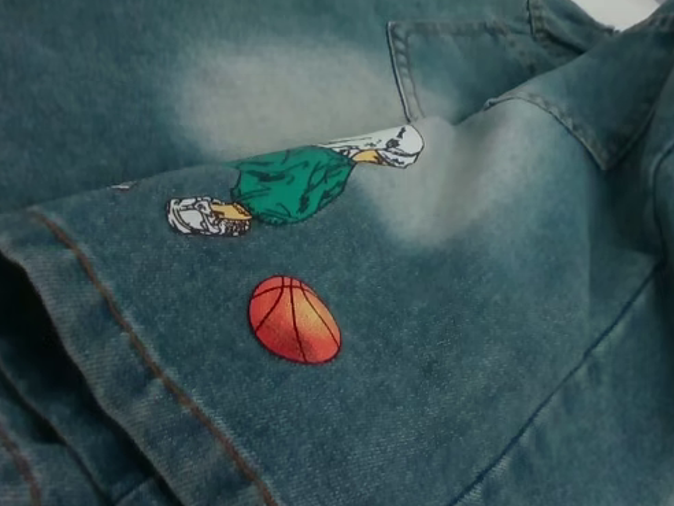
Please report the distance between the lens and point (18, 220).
Approx. 20 centimeters
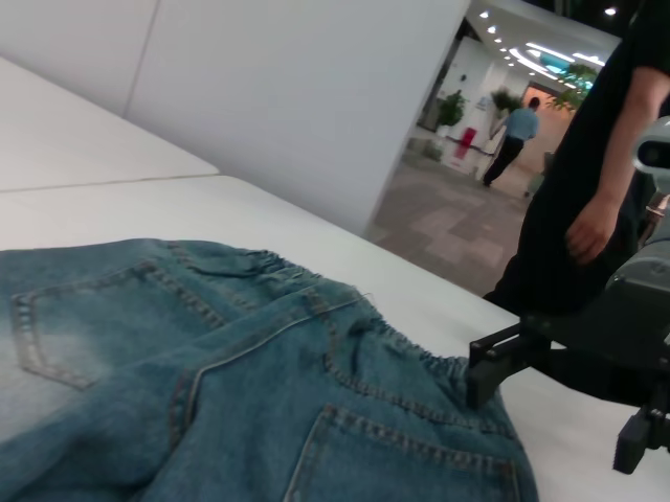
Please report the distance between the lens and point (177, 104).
Approx. 89 centimeters
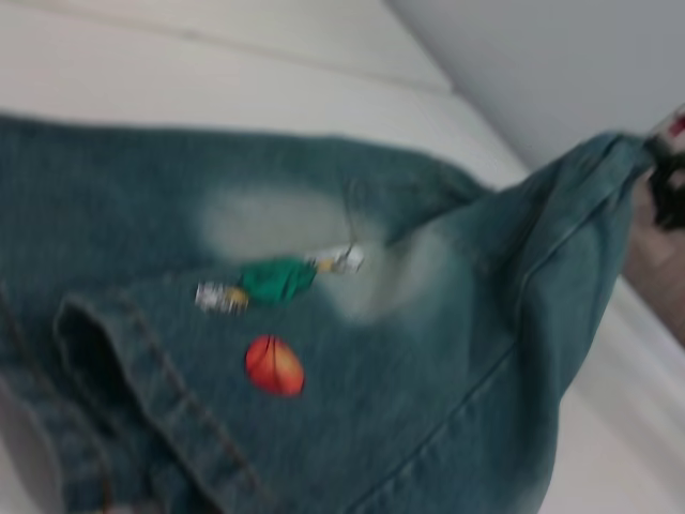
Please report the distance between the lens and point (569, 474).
Approx. 42 centimeters
